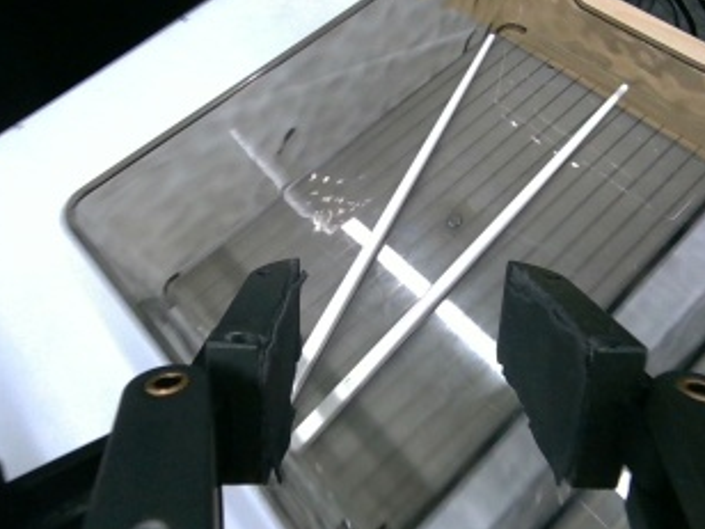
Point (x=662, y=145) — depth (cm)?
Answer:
25.0 centimeters
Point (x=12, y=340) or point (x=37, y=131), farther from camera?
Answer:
point (x=37, y=131)
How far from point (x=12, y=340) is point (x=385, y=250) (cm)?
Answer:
18.9 centimeters
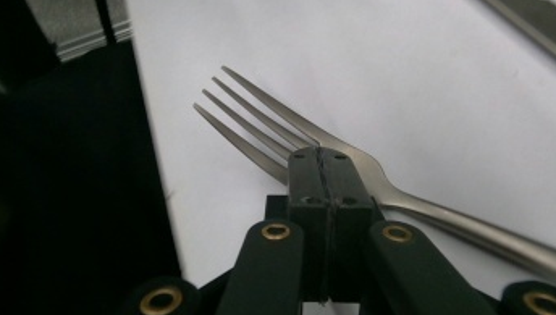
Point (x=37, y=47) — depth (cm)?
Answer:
33.4 centimeters
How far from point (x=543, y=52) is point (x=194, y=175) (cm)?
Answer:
13.3 centimeters
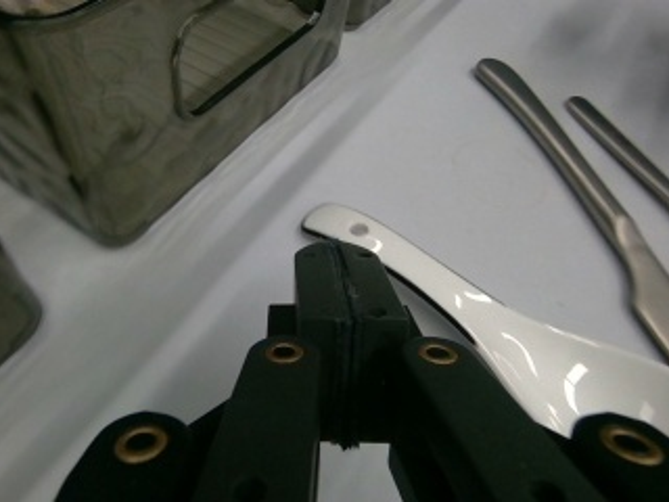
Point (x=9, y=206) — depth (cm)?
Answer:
14.4 centimeters
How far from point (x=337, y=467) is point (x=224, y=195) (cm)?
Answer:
9.8 centimeters
